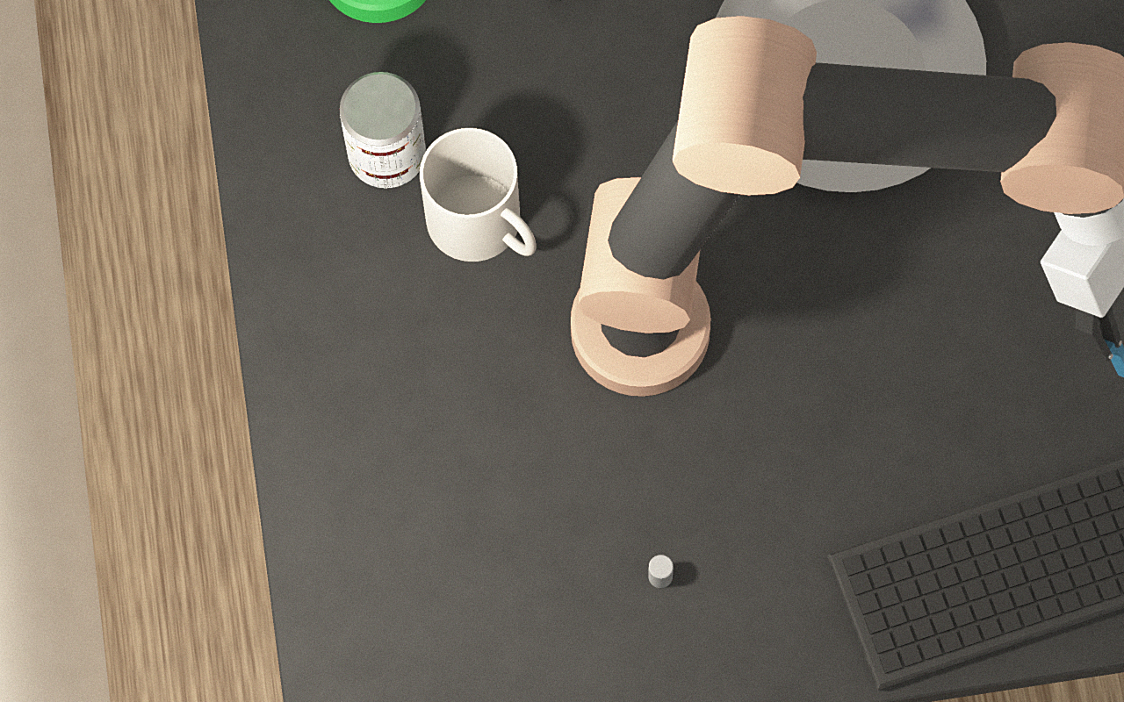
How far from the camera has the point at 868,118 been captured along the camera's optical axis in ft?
8.270

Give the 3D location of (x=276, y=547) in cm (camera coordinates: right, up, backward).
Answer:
(-26.0, -17.9, -297.1)

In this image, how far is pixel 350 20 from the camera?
10.329 ft

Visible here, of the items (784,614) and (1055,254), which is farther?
(784,614)

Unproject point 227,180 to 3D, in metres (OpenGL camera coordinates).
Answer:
(-0.317, 0.162, -3.094)

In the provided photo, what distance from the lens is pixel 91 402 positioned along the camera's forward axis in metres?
3.930

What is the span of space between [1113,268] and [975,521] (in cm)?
34.0

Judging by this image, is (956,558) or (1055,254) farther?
(956,558)

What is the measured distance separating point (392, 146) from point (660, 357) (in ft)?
1.029

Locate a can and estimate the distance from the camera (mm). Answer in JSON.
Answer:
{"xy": [383, 129], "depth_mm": 2989}

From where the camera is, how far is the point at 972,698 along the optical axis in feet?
12.439

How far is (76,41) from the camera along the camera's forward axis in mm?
4091

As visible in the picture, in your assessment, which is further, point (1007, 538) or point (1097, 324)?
point (1007, 538)

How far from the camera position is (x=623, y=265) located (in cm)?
280.0

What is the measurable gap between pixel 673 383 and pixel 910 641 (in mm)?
322

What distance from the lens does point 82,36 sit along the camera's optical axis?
4094 millimetres

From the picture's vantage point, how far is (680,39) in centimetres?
313.6

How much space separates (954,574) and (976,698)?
88.9cm
